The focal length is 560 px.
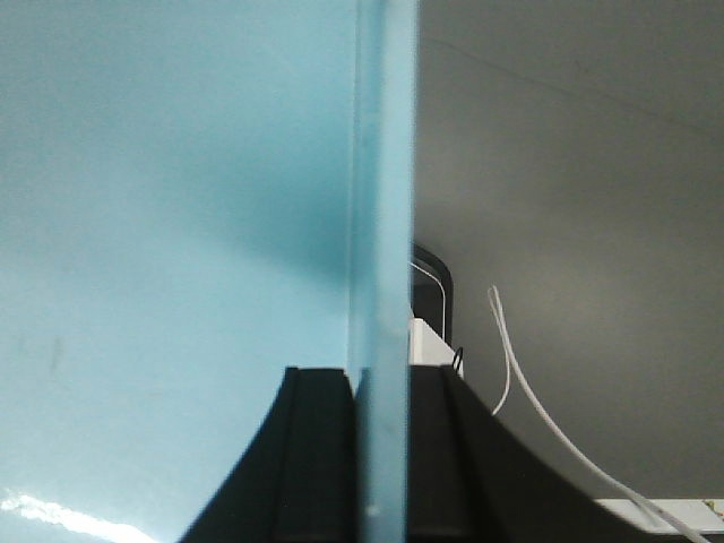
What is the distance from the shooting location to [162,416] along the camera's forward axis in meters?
0.181

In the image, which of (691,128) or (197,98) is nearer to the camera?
(197,98)

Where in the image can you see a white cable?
(532, 396)

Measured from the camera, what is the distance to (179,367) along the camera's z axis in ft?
0.593

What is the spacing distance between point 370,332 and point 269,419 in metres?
0.023

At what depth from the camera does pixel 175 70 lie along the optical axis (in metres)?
0.181

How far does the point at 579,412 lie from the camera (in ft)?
3.310

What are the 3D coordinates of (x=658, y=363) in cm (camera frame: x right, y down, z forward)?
(53.3, 20.0, 101.1)

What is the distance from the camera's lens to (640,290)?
101.0 cm

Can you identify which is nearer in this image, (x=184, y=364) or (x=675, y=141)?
(x=184, y=364)

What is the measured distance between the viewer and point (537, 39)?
1002mm

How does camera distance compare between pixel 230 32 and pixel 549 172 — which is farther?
pixel 549 172

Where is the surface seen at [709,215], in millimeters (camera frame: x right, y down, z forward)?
(633, -67, 1025)

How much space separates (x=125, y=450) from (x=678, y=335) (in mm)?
1061

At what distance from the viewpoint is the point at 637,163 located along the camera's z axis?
100.2cm

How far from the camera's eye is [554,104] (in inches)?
39.43

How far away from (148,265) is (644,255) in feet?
3.308

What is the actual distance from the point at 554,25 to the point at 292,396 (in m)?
1.062
